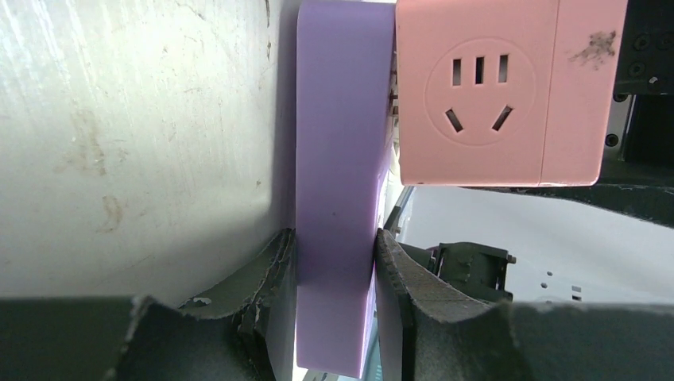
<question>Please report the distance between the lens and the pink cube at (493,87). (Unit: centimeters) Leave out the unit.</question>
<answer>11.1</answer>
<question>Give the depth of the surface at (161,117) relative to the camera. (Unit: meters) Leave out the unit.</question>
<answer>0.086</answer>
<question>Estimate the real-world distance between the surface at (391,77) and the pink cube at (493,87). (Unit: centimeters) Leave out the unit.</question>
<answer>3.3</answer>
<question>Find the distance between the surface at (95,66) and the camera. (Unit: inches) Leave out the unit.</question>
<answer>2.8</answer>
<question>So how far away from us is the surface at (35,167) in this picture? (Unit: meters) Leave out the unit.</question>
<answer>0.064</answer>
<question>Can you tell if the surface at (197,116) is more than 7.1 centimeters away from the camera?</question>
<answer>yes</answer>
